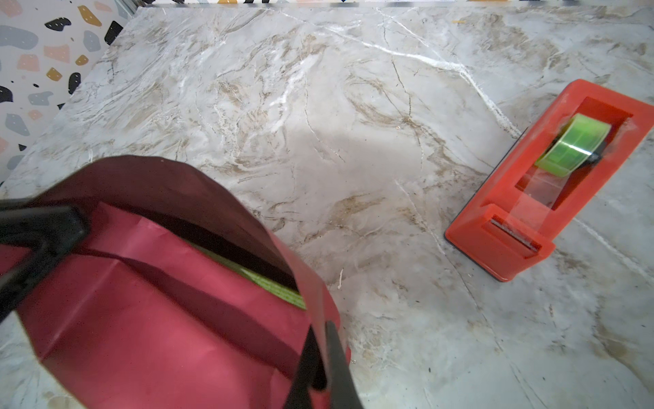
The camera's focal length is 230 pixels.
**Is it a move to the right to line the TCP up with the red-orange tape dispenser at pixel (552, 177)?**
yes

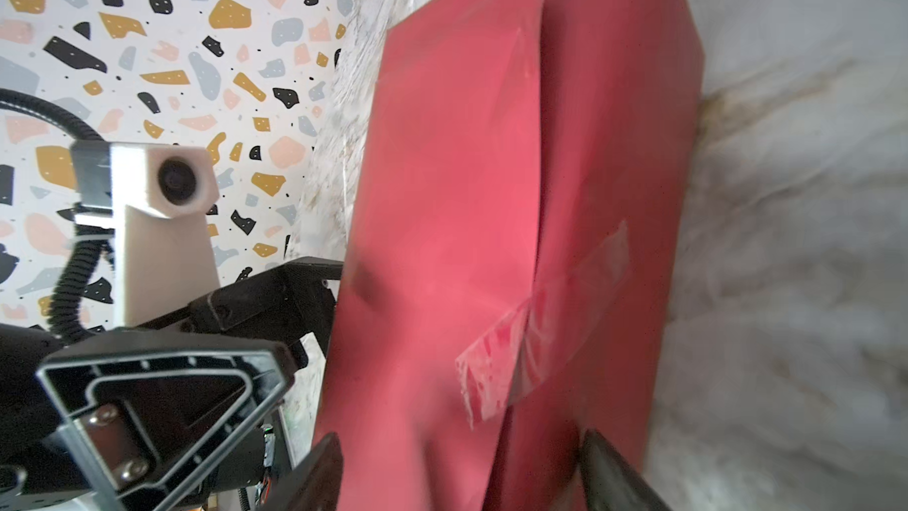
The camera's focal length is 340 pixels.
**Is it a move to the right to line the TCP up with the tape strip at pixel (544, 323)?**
yes

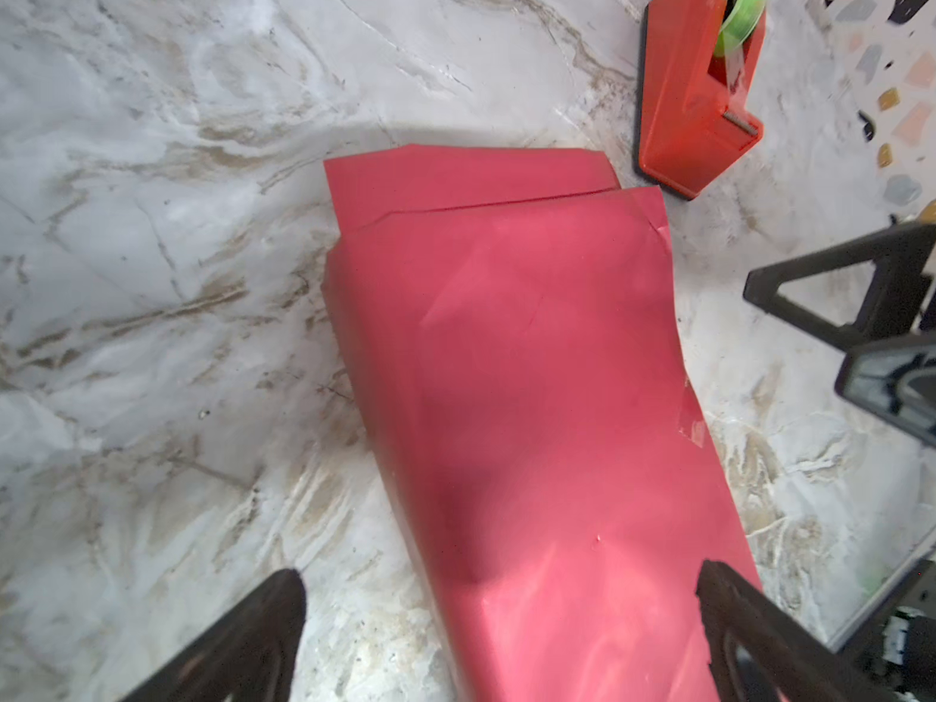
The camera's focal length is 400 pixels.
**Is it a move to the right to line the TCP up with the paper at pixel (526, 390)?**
yes

